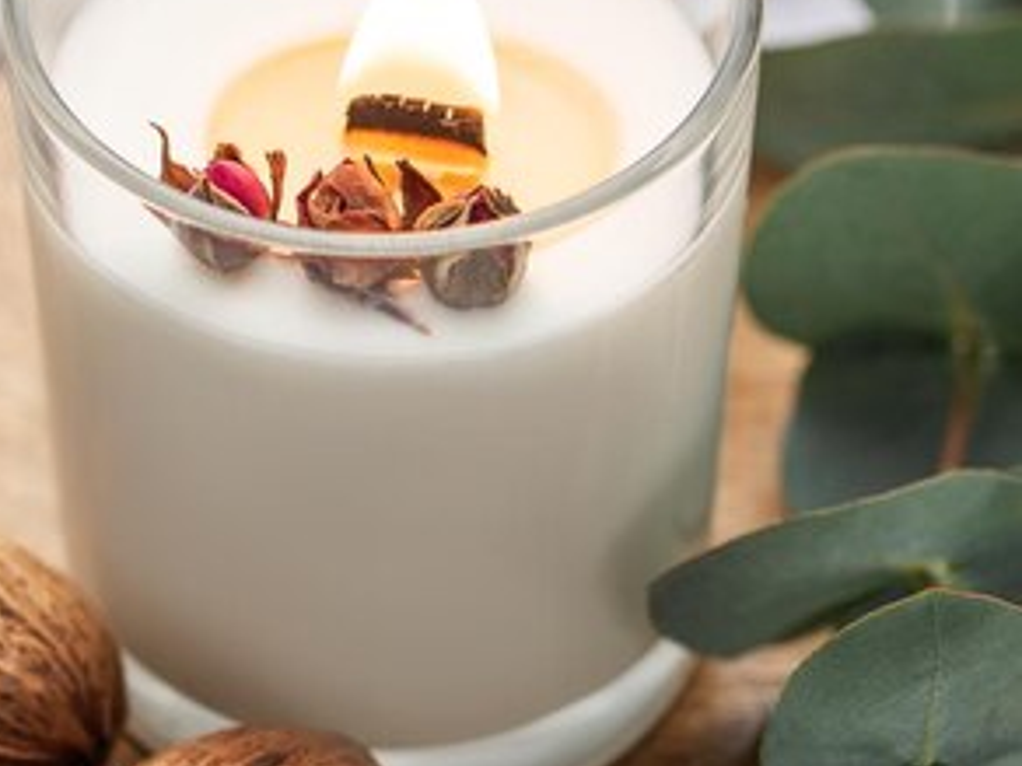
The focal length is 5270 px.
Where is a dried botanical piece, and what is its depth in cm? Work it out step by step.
Location: (355, 215)
Edge pixels: (334, 169), (397, 320)
Size in pixels = sqrt((397 - 334)^2 + (320 - 169)^2) = 164 px
Real size: about 1.7 cm
Distance = focal length * real size / size in pixels = 5270 * 1.7 / 164 = 54.6 cm
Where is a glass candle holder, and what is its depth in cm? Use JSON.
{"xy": [365, 316], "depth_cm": 53.2}
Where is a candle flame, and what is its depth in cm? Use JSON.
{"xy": [425, 33], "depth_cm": 55.3}
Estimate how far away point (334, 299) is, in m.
0.53
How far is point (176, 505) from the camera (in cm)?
56.0
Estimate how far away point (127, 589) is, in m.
0.58
